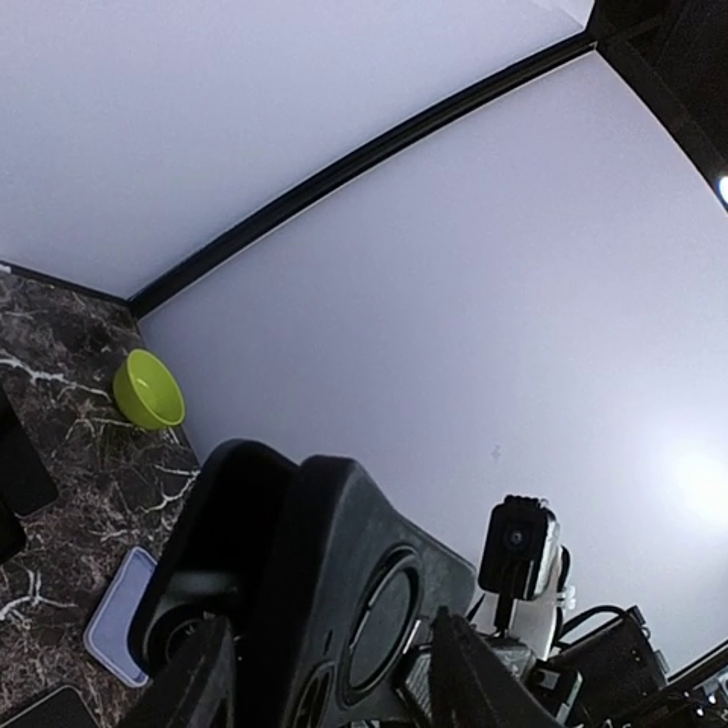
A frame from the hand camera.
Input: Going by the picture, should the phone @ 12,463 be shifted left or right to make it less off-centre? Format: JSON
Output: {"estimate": "right"}
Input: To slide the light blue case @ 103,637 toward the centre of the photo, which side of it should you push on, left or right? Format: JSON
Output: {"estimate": "left"}
